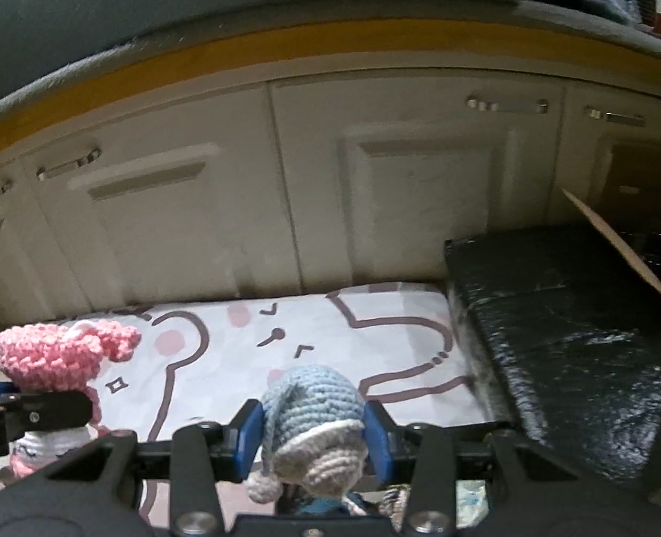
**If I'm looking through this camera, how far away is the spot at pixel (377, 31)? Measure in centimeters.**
Approximately 34 cm

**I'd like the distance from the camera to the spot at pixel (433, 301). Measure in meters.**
Approximately 0.52 m

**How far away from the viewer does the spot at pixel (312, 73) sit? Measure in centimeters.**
Approximately 38 cm

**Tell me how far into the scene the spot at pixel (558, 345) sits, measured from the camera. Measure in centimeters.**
Approximately 33 cm

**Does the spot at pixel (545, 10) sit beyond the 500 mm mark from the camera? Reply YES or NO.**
NO

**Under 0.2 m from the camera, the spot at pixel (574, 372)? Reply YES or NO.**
NO

